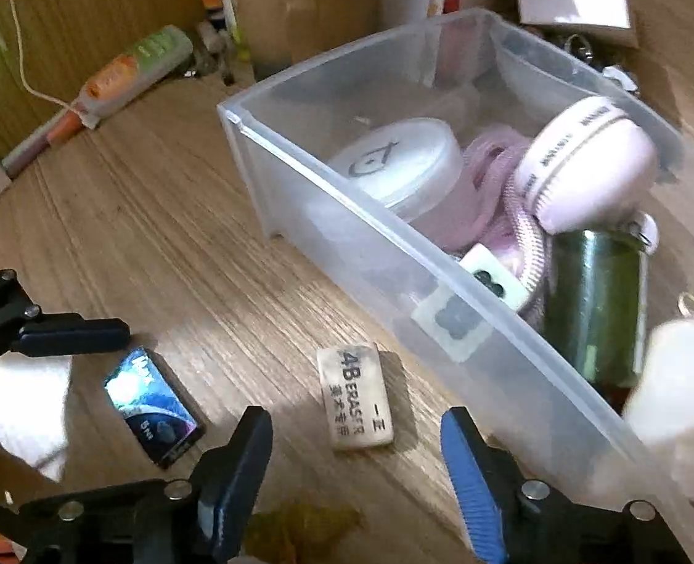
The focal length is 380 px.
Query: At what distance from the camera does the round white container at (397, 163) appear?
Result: ~131 mm
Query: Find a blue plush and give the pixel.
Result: I'd need a view that shows the blue plush, and this one doesn't.
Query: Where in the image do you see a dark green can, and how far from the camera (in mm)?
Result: (598, 295), 108 mm
